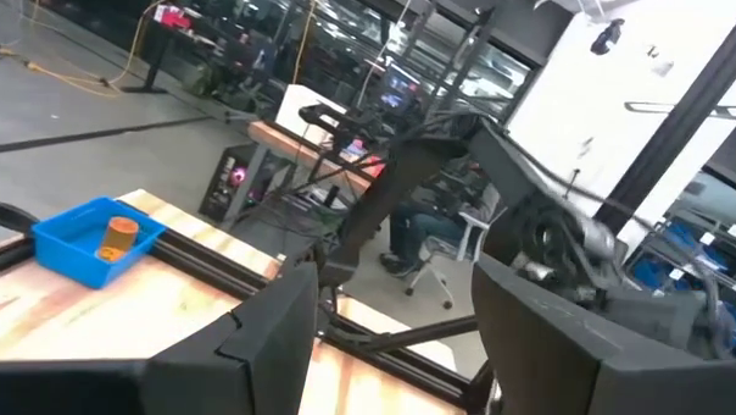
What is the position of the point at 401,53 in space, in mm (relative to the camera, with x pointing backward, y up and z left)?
(-4207, 1638, -355)

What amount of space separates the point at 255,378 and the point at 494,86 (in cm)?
489.1

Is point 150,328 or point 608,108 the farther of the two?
point 608,108

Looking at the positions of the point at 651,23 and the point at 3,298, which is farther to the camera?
the point at 651,23

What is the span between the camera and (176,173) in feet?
9.658

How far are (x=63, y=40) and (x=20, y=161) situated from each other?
9.694 ft

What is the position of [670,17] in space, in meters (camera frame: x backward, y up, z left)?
(-3.483, 1.670, -2.668)

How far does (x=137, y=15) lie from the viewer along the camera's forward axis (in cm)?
427.1

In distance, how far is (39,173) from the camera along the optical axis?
2105mm

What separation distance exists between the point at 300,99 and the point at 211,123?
2836 mm

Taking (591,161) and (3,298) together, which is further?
(591,161)

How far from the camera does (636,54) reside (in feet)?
12.057

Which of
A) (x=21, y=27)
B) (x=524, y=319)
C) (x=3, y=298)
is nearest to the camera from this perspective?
(x=524, y=319)

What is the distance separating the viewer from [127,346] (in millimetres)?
486

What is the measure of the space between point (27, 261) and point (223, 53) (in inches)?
160.68

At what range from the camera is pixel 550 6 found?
4.244m

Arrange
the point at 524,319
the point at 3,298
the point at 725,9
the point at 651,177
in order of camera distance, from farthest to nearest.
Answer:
the point at 725,9 > the point at 651,177 > the point at 3,298 > the point at 524,319

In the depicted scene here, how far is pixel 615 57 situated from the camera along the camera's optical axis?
380.8cm

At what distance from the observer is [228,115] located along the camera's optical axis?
4.756 meters

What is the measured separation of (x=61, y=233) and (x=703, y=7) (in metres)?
4.591

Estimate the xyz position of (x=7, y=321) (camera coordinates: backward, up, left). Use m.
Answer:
(-0.436, -0.129, 0.407)

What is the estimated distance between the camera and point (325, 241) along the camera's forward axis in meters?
0.638

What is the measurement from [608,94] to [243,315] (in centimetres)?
456.2
